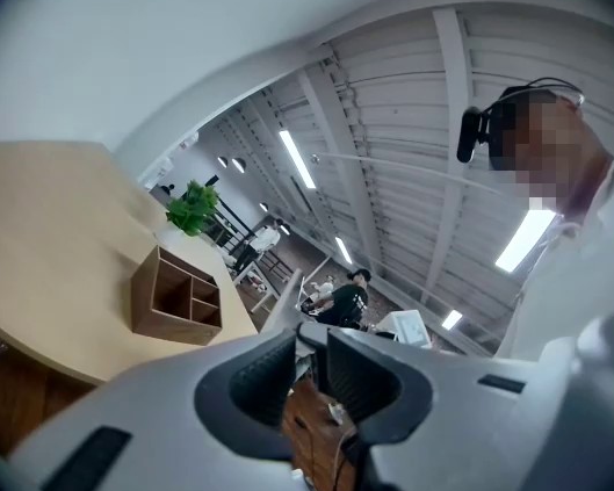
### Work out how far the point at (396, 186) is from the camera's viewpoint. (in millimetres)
2330 mm.

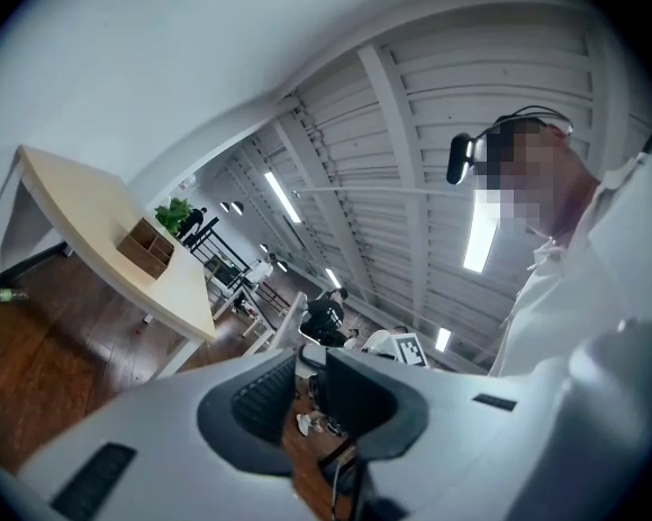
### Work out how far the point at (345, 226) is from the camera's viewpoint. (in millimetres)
3247 mm.

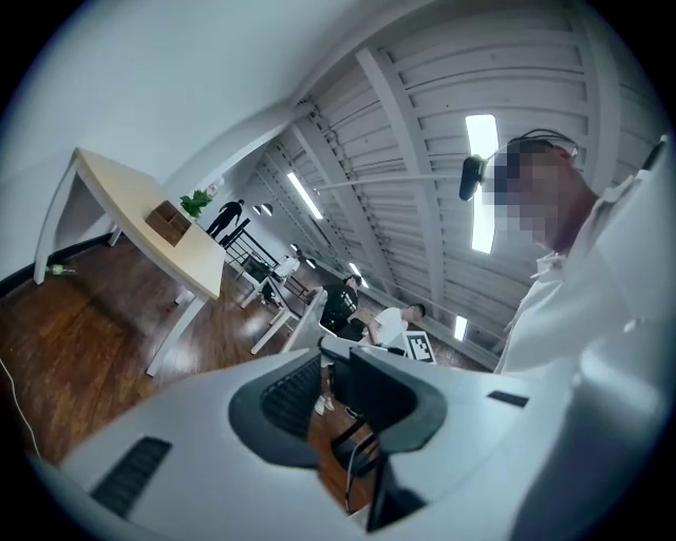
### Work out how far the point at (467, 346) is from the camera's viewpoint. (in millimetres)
3044 mm.

